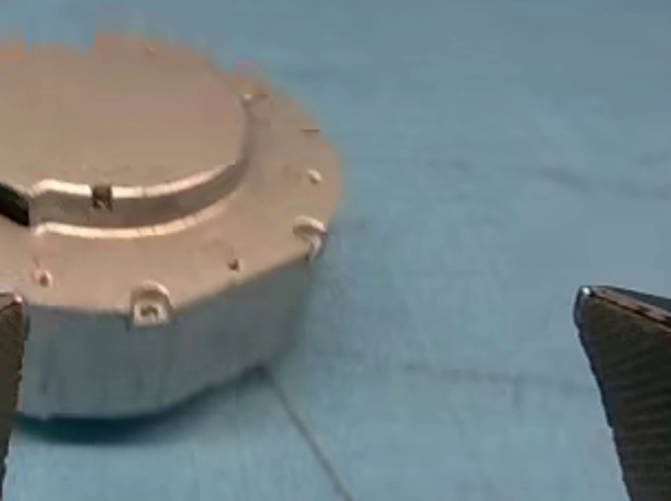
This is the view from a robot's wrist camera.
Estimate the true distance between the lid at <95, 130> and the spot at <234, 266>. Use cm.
4
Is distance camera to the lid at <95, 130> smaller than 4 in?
no
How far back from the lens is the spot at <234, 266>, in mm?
173
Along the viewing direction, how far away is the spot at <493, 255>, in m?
0.26
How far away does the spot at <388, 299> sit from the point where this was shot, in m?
0.24
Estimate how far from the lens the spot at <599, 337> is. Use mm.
106
